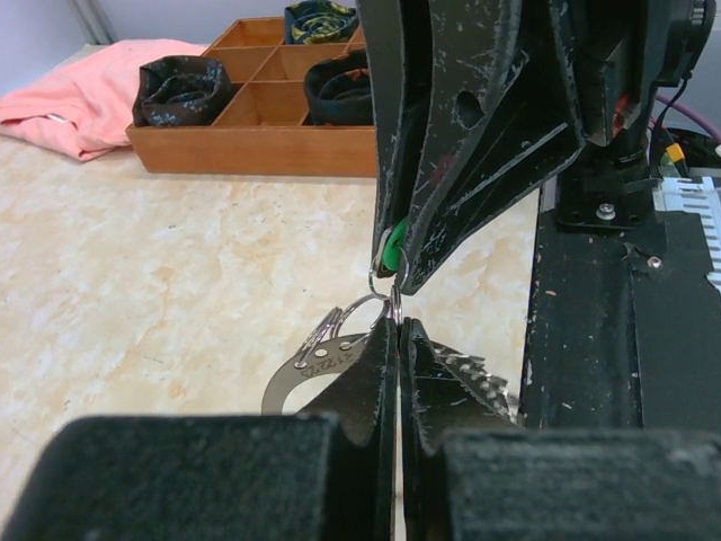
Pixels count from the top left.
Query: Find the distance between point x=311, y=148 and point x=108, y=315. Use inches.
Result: 8.1in.
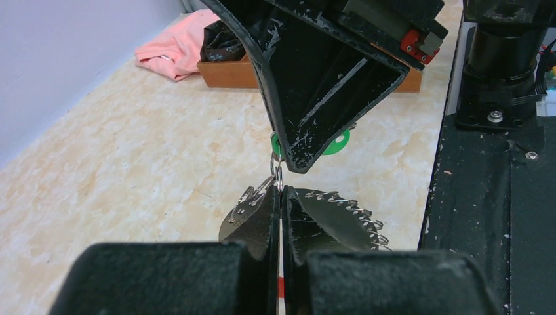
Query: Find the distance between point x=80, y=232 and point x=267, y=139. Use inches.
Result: 10.7in.
